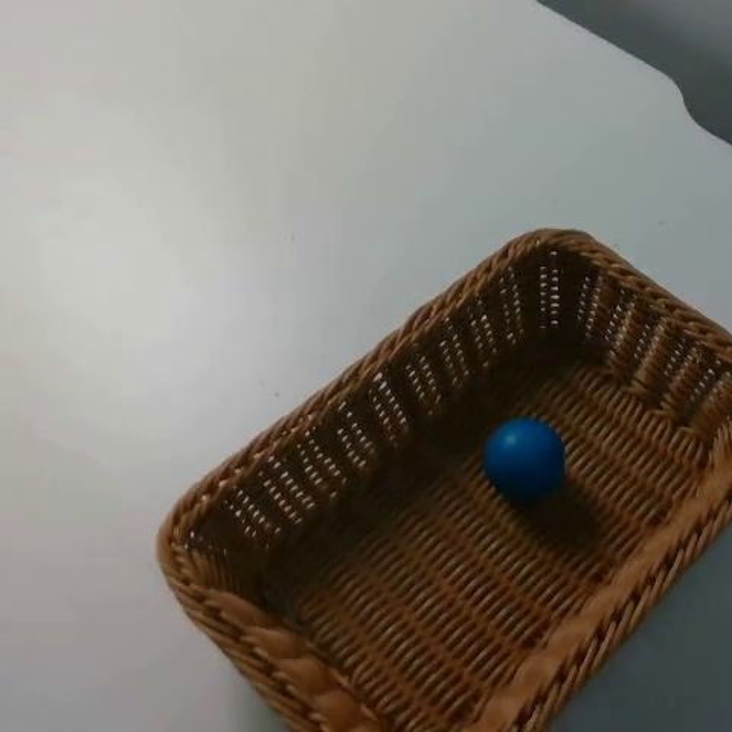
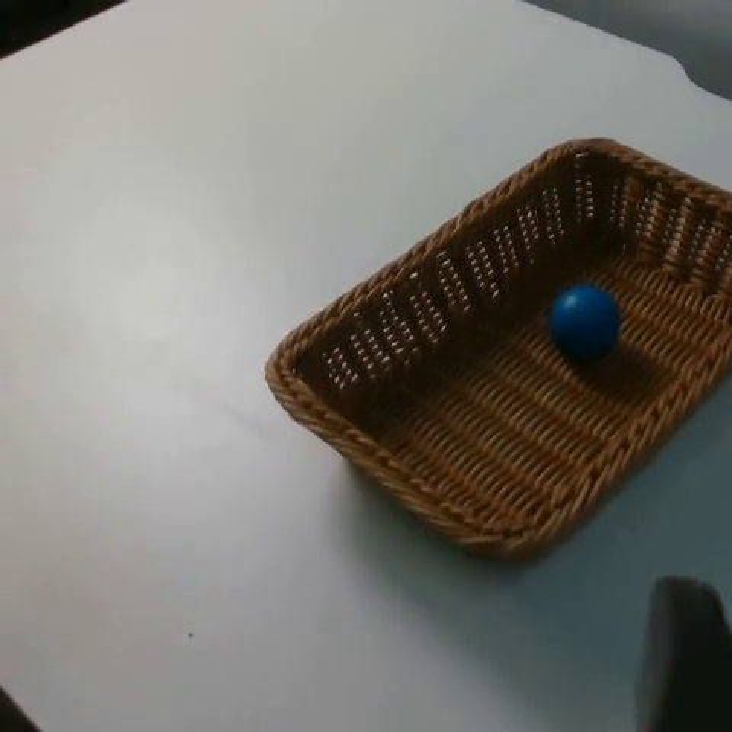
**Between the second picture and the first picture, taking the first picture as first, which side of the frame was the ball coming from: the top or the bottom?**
The bottom

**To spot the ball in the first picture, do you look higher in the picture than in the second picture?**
No

